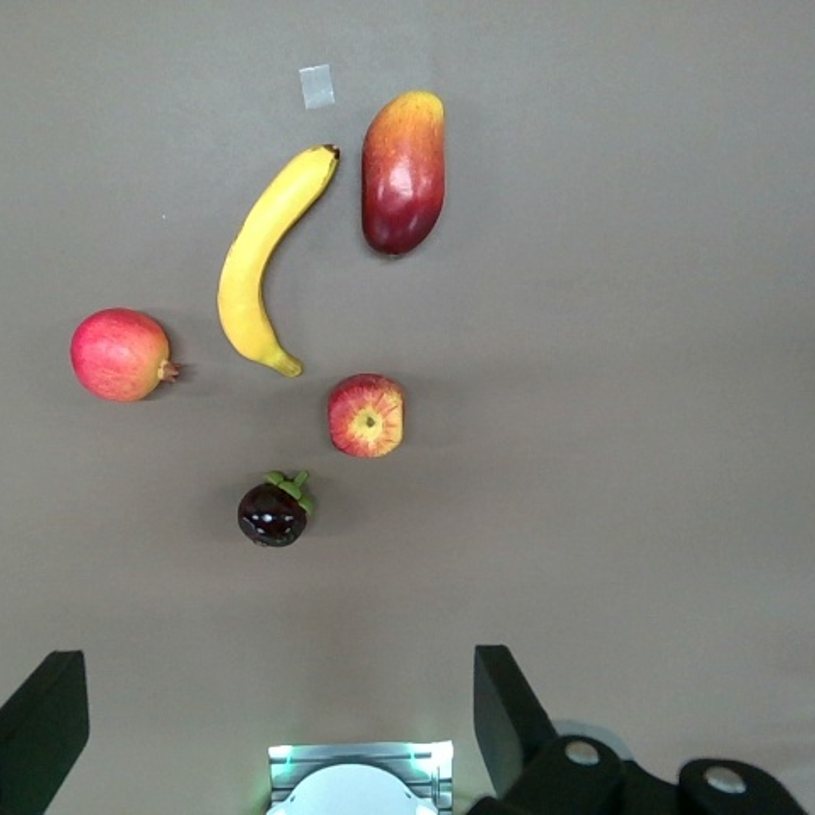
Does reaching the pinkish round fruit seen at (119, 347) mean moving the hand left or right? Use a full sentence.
The side of the gripper that the pinkish round fruit seen at (119, 347) is on is the left.
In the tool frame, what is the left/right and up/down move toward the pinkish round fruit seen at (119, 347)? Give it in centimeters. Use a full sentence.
Aligning the claw with the pinkish round fruit seen at (119, 347) in the gripper frame takes 15.2 centimetres to the left and 8.4 centimetres up.
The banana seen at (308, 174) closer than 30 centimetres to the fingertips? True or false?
false
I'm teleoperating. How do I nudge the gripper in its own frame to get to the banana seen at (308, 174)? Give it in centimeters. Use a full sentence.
Using the gripper's own axes, the move from the fingertips to the banana seen at (308, 174) is 0.4 centimetres to the left, 21.7 centimetres up and 36.2 centimetres forward.
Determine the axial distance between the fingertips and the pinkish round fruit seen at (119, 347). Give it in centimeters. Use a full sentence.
Depth-wise, along the approach, the pinkish round fruit seen at (119, 347) lies in front of the fingers by 36.0 centimetres.
